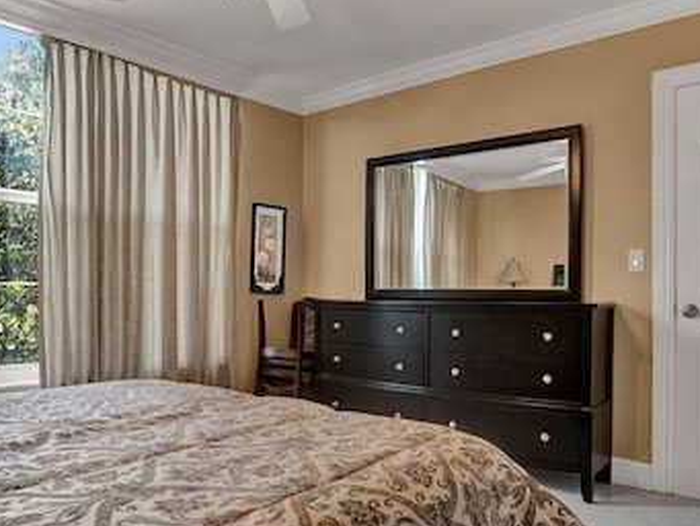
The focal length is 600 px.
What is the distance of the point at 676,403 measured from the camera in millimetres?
3194

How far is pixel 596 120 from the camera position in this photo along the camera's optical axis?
139 inches

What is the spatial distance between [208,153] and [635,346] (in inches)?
109

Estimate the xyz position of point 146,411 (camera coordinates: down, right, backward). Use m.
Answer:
(0.41, -0.57, -1.59)

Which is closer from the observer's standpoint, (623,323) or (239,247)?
(623,323)

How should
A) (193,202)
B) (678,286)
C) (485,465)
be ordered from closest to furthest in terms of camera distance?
(485,465)
(678,286)
(193,202)

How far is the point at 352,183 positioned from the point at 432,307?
1354mm

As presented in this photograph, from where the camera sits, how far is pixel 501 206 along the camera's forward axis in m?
3.79

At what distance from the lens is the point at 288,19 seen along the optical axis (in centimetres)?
251

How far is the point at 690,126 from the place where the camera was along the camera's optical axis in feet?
10.6

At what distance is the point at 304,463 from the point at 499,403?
2.34 metres

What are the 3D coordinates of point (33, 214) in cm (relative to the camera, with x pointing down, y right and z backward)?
(-27, -175, -315)

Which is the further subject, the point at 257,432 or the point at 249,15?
the point at 249,15

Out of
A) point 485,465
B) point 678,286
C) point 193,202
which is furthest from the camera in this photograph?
point 193,202

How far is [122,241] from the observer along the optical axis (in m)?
3.36

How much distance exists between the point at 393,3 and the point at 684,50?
4.91 feet

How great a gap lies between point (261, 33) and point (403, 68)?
106 cm

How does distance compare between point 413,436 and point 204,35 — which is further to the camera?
point 204,35

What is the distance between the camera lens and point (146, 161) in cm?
355

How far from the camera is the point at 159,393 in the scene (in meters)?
1.84

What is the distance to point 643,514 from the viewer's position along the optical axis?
2.87 m

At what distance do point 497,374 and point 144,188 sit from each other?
2285mm

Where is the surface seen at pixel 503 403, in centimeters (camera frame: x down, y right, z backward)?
(75, 80, -325)
